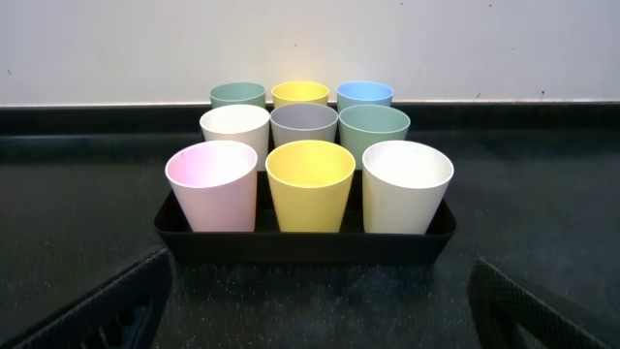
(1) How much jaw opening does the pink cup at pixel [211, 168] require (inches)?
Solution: 2.7 in
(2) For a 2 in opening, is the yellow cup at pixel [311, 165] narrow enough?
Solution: no
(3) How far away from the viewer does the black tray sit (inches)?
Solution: 10.6 in
